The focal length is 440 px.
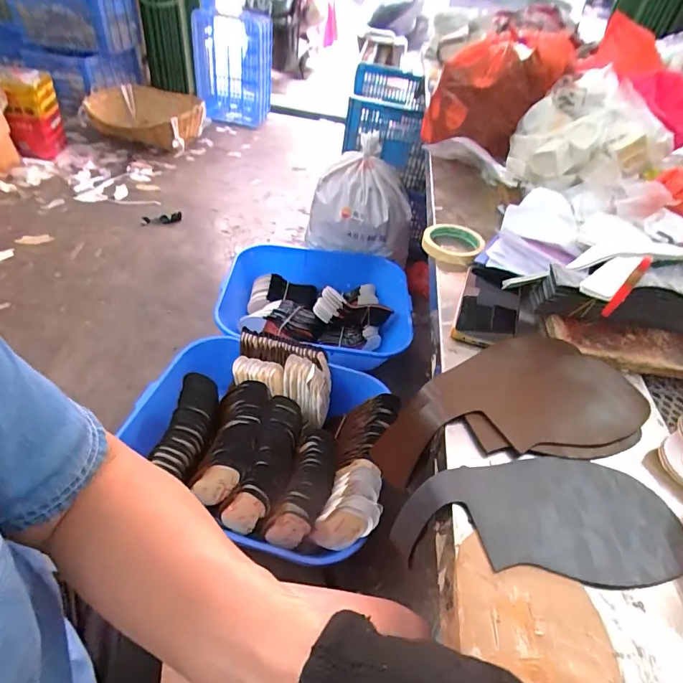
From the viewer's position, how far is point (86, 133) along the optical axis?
7.684ft

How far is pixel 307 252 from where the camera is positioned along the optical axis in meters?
1.68

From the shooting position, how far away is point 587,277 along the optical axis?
504 mm

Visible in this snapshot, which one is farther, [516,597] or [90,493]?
[516,597]

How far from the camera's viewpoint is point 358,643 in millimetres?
187

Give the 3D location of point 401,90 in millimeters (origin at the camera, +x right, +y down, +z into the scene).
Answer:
(289, -1214, 2140)

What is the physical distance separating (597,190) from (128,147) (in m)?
2.38

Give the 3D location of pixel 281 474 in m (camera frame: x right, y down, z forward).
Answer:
(-0.120, 0.267, 0.891)

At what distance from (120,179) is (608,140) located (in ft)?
7.42

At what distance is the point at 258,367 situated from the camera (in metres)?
1.09

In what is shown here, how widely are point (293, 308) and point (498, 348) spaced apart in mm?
1081

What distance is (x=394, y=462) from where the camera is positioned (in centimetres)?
52.5

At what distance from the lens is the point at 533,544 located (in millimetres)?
357

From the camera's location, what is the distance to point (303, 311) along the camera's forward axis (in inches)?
59.55

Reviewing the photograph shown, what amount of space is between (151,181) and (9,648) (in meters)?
2.39

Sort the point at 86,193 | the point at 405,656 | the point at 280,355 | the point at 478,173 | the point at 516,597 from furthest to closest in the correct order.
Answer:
the point at 86,193 > the point at 280,355 > the point at 478,173 > the point at 516,597 > the point at 405,656

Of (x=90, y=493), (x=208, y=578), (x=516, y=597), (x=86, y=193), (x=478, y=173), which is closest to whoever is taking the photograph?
(x=208, y=578)

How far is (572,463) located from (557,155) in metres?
0.59

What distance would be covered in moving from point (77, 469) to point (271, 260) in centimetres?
151.8

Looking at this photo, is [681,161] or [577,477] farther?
[681,161]

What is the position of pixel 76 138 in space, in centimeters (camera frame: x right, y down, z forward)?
(-141.3, -108.1, 236.3)

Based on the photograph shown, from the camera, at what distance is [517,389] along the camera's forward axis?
45.8cm

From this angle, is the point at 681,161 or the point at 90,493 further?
the point at 681,161
